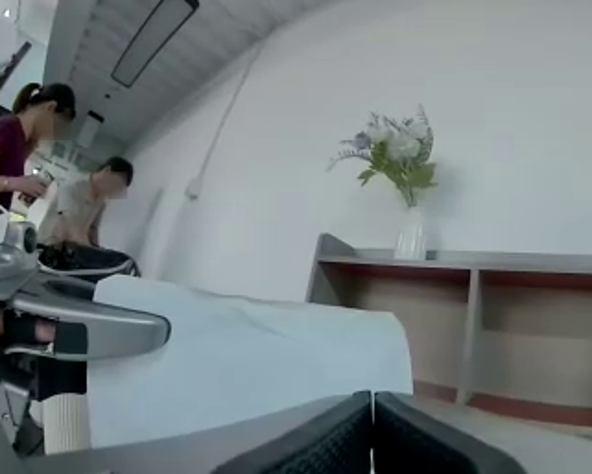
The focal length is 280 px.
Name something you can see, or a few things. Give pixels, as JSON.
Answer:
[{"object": "sheet", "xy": [248, 349]}]

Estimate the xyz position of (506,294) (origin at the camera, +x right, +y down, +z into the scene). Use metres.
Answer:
(0.383, 0.106, 0.412)

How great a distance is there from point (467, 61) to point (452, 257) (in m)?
0.614

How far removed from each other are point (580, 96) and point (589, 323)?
53.2cm

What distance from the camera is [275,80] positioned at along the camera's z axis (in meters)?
1.388

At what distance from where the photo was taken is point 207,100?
2.043 meters

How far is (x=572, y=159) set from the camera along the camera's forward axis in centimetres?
38.8

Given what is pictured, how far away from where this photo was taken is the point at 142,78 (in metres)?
2.601

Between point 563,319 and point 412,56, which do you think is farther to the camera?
point 412,56

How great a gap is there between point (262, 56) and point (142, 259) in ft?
4.824

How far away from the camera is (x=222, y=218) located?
1.197 m

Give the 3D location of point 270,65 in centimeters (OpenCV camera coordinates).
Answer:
(-18.6, -98.4, 152.5)

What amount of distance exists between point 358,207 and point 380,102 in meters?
0.378

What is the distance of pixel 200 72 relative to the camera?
2414mm

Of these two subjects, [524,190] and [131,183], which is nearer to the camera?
[524,190]

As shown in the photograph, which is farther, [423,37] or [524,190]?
[423,37]

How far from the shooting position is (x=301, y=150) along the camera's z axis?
993 mm

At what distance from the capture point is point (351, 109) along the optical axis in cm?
89.7
